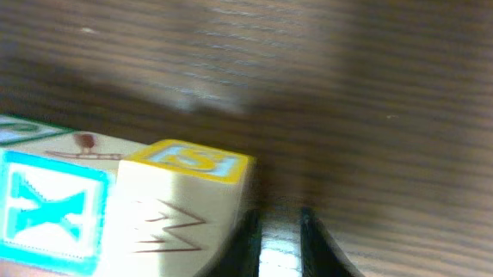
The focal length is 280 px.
Own-frame vertical fingertip shift toward the cube seen at 173,216	up
the cube seen at 173,216 side-to-side offset from the jaws	left by 0.024 m
